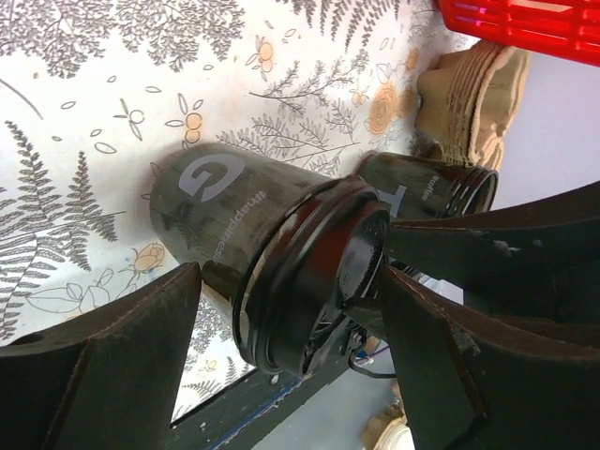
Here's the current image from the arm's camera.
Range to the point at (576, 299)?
0.160 metres
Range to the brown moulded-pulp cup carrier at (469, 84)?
0.308 metres
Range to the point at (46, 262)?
0.169 metres
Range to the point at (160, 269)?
0.219 metres
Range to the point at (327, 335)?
0.153 metres
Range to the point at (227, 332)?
0.293 metres
